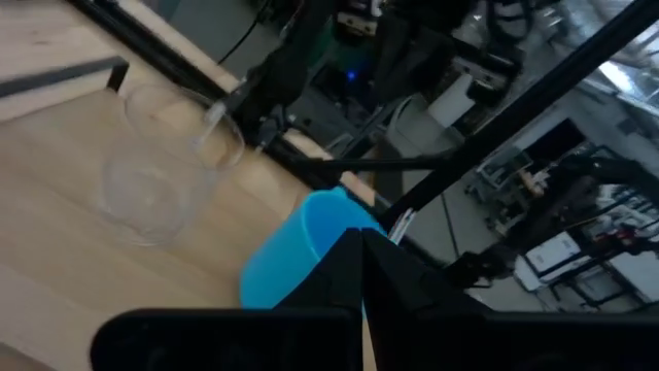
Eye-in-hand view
Can you tell if pixel (204, 275) is more than 100 mm away from the camera? Return a boolean.

true

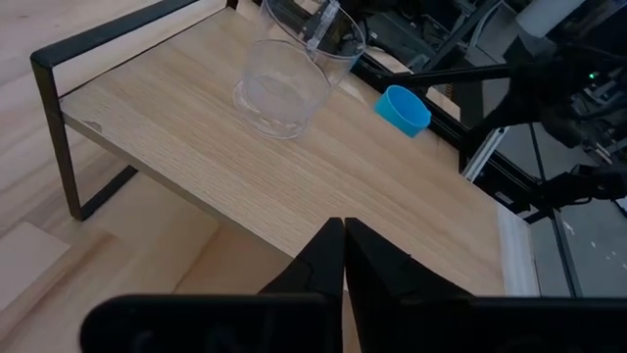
Can you tell if pixel (246, 130) is more than 400 mm away from the camera? Return a boolean.

false

